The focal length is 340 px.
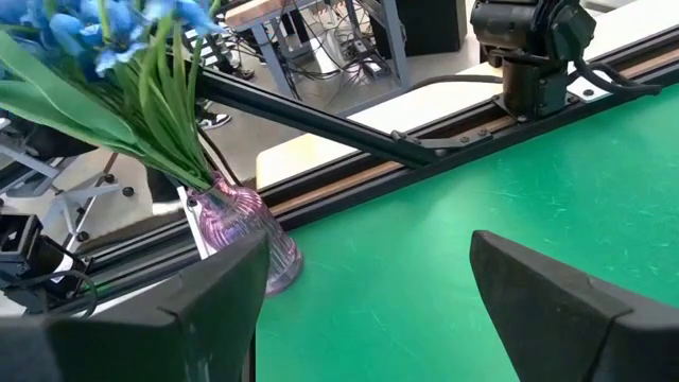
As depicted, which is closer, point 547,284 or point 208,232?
point 547,284

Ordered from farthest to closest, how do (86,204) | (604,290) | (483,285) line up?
(86,204) → (483,285) → (604,290)

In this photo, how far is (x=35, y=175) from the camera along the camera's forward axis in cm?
206.6

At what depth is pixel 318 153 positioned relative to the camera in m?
0.495

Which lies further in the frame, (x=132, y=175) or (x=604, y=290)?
(x=132, y=175)

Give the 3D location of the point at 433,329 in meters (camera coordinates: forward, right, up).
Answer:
(0.270, 0.075, -0.111)

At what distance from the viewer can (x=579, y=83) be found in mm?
379

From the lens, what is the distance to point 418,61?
2397 millimetres

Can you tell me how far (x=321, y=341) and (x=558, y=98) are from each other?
338 millimetres

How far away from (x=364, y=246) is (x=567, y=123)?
0.261 metres

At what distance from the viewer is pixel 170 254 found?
16.39 inches

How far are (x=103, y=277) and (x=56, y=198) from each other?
2501 mm

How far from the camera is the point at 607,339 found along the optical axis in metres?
0.060

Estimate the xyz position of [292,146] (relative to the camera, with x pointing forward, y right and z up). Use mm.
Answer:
(530, -71, 63)

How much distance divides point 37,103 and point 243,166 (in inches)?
76.39

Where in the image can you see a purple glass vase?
[244, 239]

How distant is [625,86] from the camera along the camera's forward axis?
1.181 feet

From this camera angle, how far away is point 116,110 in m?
0.229
